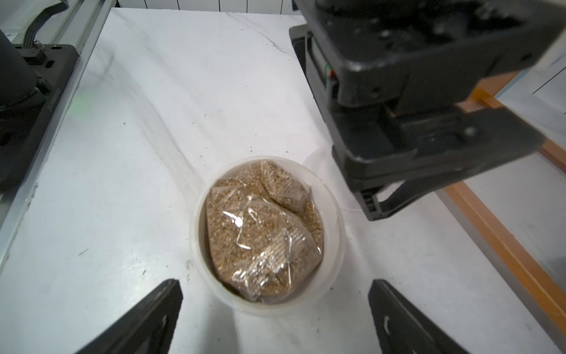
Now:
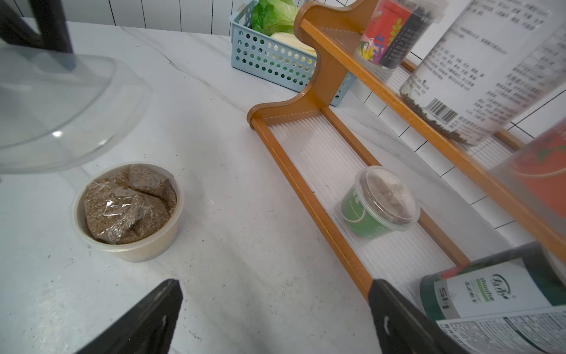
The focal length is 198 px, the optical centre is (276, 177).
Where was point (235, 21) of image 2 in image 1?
out of view
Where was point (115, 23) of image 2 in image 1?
[220, 10]
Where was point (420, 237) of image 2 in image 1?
out of view
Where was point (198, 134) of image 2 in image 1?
[311, 125]
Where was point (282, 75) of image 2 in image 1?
hidden
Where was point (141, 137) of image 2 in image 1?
[249, 125]
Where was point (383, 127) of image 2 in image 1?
out of view
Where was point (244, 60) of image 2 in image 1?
hidden
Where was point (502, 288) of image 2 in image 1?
out of view
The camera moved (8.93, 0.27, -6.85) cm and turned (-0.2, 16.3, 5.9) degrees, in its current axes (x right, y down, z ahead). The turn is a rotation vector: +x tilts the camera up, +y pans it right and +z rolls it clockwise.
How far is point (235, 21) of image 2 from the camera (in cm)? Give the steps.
Match in image 1: out of view, so can't triangulate
Depth by eye ≈ 41.1 cm
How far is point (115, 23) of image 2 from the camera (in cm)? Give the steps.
Match in image 1: (220, 10)
Lens distortion: small, but non-square pixels can throw off triangulation
Depth by eye ≈ 44.4 cm
